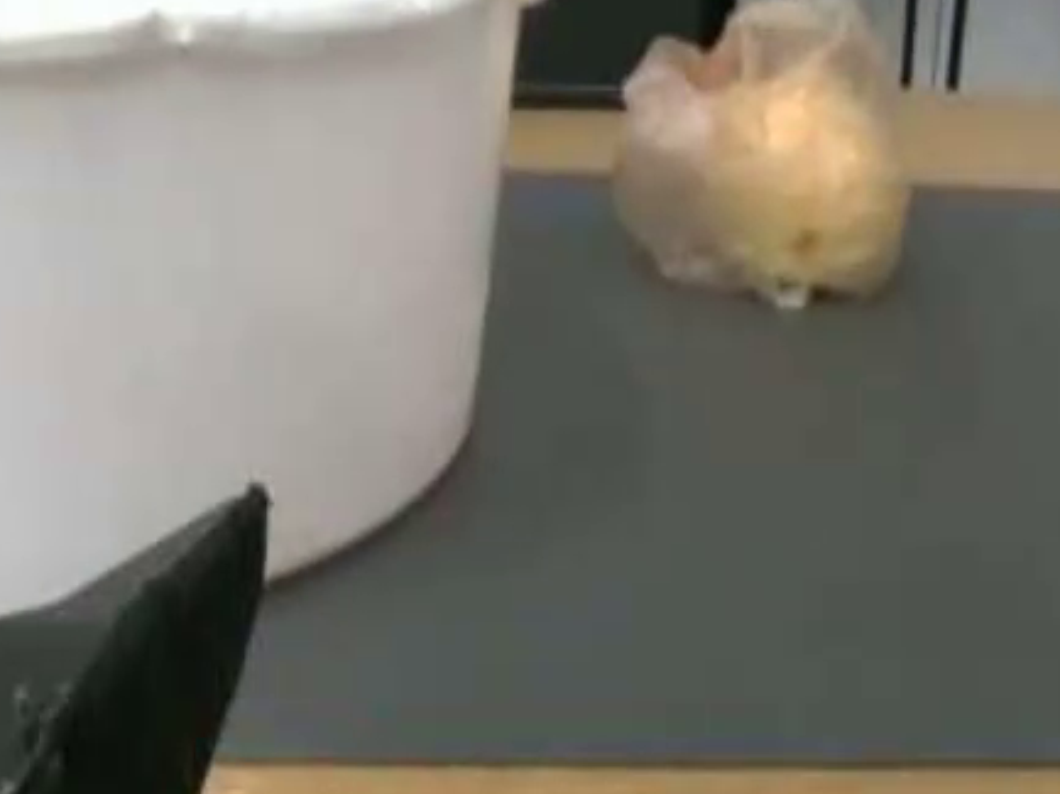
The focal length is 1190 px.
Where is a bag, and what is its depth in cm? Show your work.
Position in the image: (762, 185)
Opposite edges: (614, 177), (893, 135)
Size in pixels = √((893 - 614)² + (177 - 135)²) = 282 px
Physical size ≈ 9.5 cm
Distance from the camera = focal length · physical size / size in pixels = 1190 · 9.5 / 282 = 40.1 cm
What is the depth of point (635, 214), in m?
0.422
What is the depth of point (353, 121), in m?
0.207
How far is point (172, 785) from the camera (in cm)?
10.9
